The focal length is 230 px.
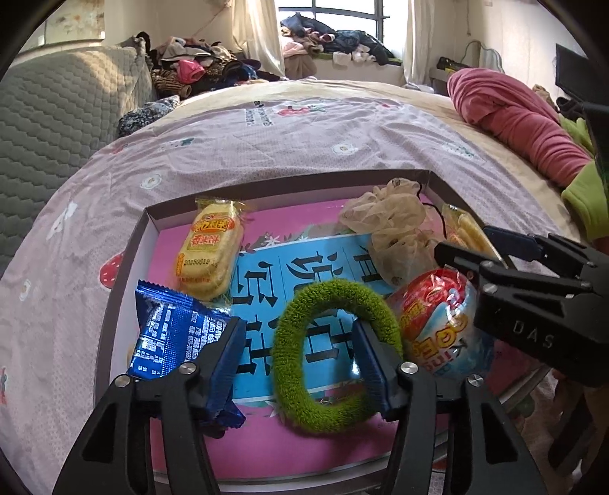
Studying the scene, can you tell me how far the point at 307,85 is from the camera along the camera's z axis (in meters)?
0.878

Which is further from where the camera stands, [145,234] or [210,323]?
[145,234]

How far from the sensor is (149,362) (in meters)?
0.087

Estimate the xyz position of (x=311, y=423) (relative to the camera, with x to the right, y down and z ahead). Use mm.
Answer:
(5, 77, 92)

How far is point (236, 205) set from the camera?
0.191 metres

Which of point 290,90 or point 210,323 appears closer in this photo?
point 210,323

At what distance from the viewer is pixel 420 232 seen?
0.463 ft

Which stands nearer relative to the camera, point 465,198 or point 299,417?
point 299,417

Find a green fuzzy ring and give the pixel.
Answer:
(335, 293)

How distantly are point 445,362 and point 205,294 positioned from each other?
0.484 feet

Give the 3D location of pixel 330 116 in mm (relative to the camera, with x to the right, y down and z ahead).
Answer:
(59, -292, 408)

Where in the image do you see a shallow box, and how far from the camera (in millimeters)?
(289, 183), 209 millimeters

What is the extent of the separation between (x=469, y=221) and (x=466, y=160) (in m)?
0.263

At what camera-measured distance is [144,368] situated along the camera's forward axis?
8.4 cm

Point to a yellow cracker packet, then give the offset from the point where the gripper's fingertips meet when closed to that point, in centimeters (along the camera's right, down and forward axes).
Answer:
(209, 251), offset (-6.2, -4.1, 2.2)

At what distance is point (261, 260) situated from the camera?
17.9 centimetres

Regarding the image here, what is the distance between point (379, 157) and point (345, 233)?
152 mm

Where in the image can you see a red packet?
(438,324)

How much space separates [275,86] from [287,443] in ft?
4.104

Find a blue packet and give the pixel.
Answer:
(168, 331)

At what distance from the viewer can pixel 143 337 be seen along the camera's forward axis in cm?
9.4

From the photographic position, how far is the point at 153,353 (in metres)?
0.091
